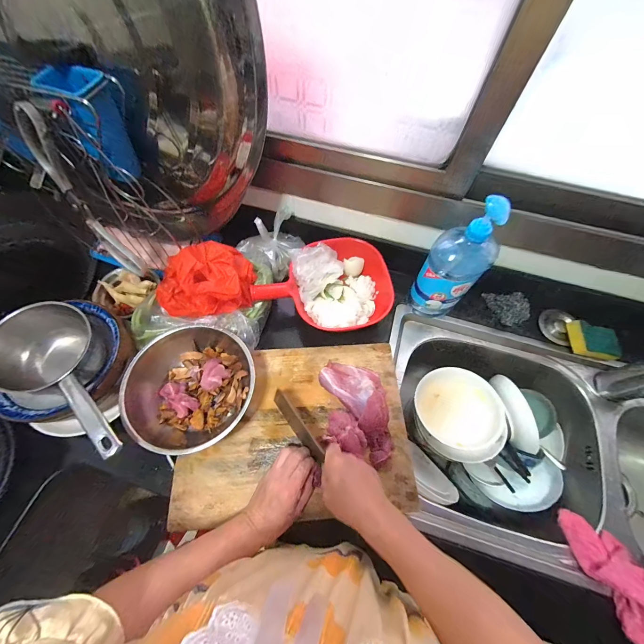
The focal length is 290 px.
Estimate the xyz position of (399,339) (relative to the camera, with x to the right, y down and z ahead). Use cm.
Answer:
(17.2, 3.9, 63.1)

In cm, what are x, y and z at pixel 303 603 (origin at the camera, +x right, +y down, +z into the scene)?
(-1.6, 24.9, 25.2)

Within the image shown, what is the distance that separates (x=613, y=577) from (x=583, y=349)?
37.3 cm

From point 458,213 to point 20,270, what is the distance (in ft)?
4.37

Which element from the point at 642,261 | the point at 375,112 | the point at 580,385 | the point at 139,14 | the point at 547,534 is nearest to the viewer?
the point at 139,14

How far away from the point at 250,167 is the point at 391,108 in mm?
241

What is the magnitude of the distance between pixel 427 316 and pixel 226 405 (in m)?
0.46

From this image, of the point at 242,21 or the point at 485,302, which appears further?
the point at 485,302

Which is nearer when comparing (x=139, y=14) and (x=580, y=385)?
(x=139, y=14)

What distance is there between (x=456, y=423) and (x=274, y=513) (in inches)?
16.96

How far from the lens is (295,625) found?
0.23m

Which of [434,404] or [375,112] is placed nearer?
[375,112]

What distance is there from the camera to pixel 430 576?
0.29m

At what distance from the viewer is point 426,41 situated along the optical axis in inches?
14.87

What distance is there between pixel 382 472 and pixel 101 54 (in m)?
0.72

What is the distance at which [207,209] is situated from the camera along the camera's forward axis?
1.831 feet

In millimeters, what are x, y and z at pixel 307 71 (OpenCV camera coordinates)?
(-22, -364, 414)

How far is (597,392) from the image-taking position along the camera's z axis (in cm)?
59.6

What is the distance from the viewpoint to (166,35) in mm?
359

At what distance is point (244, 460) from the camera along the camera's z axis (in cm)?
48.5

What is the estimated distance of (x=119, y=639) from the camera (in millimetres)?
266

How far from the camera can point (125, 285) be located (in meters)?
0.60

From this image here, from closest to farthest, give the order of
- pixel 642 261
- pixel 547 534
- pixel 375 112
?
pixel 375 112 < pixel 547 534 < pixel 642 261
